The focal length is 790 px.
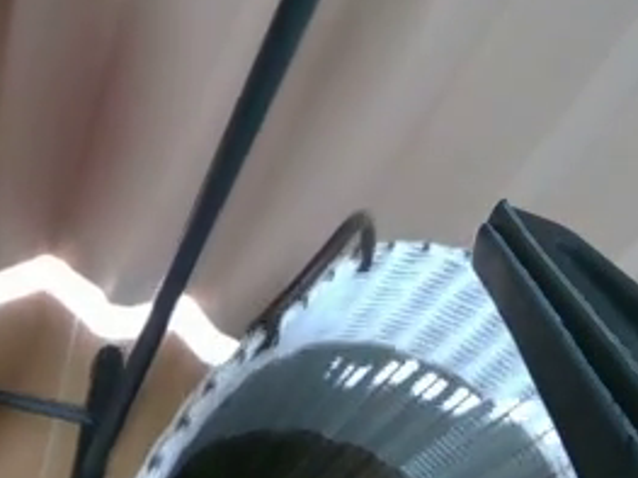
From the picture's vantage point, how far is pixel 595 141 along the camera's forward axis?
94.1 cm

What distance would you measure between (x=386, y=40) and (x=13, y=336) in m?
0.554

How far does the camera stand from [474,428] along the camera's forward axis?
856mm

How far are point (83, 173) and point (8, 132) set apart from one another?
105mm

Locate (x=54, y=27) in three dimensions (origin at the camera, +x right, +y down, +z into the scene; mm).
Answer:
(-276, -224, 797)

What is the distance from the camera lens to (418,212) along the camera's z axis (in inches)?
37.87

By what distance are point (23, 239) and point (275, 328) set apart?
1.791ft

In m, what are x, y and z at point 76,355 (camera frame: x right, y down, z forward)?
(-0.300, 0.146, 0.946)

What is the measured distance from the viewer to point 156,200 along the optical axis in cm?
99.7

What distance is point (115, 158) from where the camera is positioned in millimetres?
949

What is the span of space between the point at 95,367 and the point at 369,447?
0.339 meters

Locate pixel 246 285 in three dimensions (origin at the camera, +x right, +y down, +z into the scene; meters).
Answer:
(-0.096, 0.060, 1.033)

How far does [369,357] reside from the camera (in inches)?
32.33

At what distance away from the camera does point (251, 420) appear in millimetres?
854

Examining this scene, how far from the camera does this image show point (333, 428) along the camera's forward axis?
896 mm

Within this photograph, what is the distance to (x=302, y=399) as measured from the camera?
847mm
